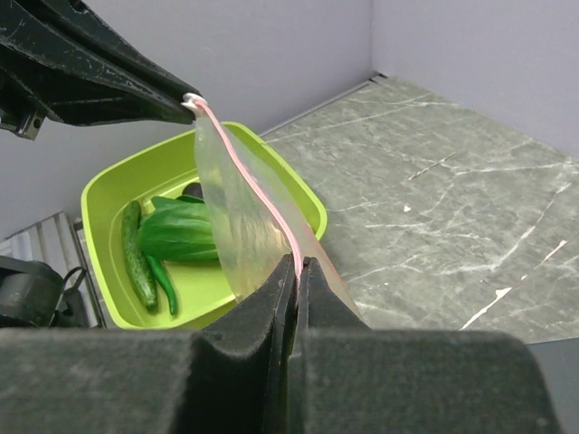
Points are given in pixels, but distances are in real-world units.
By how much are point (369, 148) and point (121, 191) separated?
427 mm

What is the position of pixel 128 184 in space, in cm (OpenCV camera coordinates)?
(-26.6, -5.3, 67.0)

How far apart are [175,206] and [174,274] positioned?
9.8 centimetres

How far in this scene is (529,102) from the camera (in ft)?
2.007

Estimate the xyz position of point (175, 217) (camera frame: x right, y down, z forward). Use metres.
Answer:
(-0.149, 0.001, 0.529)

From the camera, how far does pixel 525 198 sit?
0.545 m

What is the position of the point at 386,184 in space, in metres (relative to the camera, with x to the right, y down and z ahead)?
(0.156, -0.051, 0.618)

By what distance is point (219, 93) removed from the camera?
29.43 inches

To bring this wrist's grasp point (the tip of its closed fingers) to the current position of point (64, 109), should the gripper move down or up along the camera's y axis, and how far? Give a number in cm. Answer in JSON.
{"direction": "up", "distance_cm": 8.2}

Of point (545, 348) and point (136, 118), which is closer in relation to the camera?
point (136, 118)

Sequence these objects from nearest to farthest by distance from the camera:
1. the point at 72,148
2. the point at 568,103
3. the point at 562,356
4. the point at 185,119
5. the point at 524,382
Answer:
the point at 524,382, the point at 185,119, the point at 562,356, the point at 568,103, the point at 72,148

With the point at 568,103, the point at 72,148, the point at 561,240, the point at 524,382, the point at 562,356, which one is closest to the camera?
the point at 524,382

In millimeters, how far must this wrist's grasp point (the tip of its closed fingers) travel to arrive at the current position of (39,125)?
198

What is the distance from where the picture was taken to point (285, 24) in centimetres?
74.2

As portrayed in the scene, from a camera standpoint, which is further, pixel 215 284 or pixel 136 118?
pixel 215 284

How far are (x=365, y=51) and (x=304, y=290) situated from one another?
34.80 inches

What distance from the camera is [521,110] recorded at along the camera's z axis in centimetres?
63.2

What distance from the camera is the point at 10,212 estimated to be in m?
0.675

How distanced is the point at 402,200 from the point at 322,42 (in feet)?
1.351

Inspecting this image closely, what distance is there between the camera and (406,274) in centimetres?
49.6

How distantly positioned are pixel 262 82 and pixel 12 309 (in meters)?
0.568

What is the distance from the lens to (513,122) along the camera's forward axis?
0.655m

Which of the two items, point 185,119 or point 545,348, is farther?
point 545,348

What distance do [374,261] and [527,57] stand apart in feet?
1.326

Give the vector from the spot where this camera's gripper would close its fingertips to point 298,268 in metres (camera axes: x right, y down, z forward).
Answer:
(-0.001, -0.001, -0.020)

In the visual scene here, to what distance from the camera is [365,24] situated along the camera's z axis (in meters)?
0.839

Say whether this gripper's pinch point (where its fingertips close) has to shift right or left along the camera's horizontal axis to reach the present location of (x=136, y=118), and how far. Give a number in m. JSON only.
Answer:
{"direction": "left", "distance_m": 0.103}
